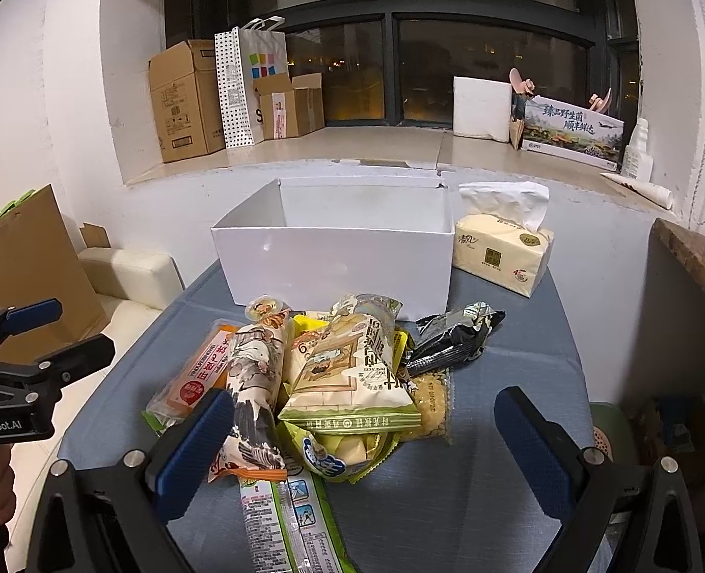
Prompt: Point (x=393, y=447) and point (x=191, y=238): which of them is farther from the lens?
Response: point (x=191, y=238)

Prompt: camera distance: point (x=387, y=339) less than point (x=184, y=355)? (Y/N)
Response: Y

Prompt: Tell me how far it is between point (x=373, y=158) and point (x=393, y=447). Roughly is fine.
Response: ~49cm

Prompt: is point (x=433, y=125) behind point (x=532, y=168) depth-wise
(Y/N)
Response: Y

